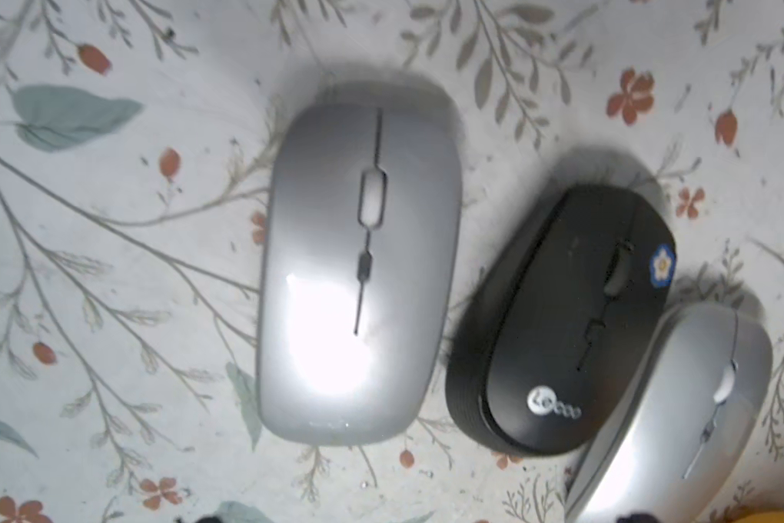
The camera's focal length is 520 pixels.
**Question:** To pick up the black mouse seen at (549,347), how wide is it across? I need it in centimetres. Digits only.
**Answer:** 5.8

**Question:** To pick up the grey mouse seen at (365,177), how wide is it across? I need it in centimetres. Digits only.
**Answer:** 5.4

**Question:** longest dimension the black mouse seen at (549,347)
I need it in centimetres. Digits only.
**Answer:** 9.0

